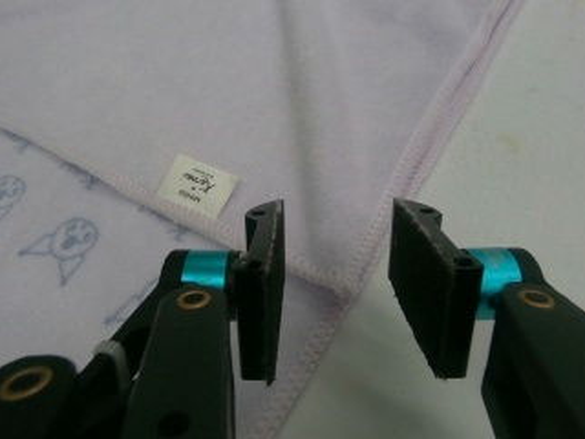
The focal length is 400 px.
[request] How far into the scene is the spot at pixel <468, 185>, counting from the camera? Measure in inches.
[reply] 5.6in or so.
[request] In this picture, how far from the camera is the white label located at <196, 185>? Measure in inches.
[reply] The depth is 6.4in.
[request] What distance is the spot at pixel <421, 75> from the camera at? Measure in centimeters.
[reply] Somewhere near 17.9cm.
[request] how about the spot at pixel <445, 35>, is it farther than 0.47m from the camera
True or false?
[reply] false
